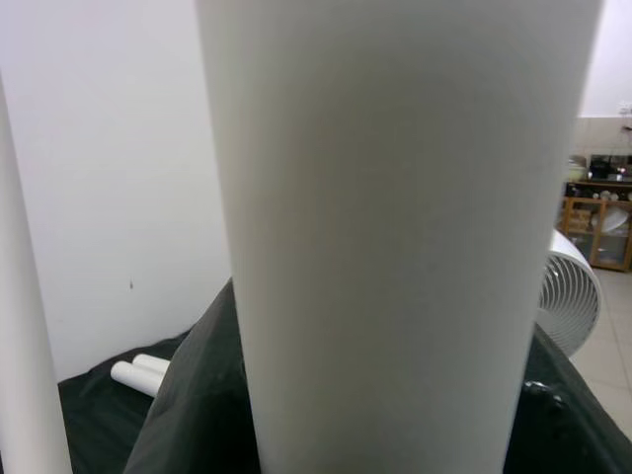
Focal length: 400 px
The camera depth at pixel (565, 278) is 0.570 metres.
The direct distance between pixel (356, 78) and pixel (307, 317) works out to 0.031 metres.
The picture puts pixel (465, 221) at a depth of 0.051 metres.
